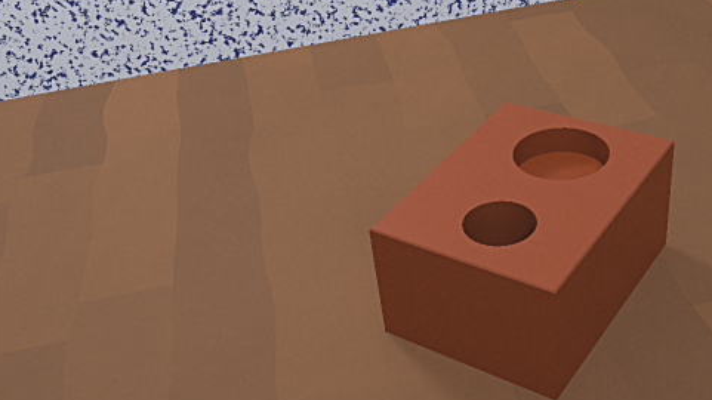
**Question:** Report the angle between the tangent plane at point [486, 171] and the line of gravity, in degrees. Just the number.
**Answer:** 90

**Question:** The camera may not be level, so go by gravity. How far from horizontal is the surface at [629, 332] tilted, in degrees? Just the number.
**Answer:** 0

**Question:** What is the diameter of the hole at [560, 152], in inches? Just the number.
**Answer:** 1.1

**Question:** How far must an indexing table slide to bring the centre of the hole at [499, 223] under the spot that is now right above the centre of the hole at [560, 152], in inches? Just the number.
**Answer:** 1.5

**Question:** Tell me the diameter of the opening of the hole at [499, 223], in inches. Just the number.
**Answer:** 0.8

